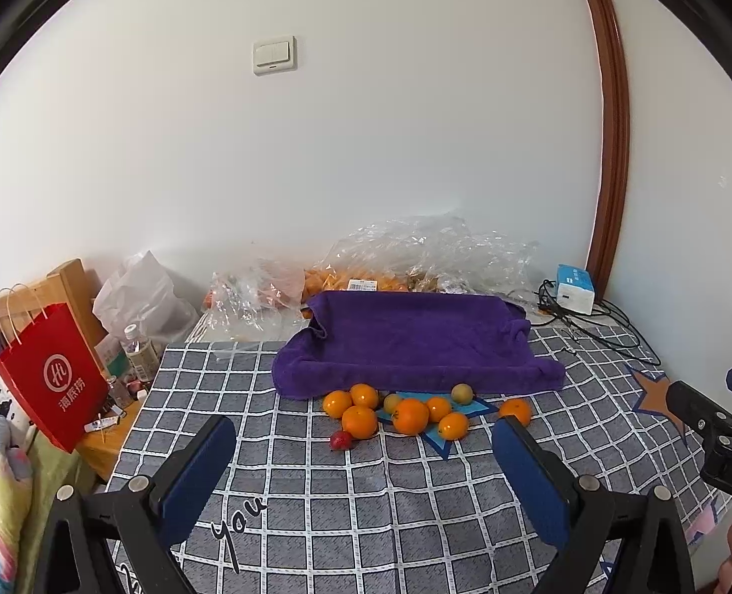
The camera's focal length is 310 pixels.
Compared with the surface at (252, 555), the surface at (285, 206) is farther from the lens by 436 millimetres.
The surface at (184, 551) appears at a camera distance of 172 millimetres.
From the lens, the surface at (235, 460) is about 278 millimetres away.
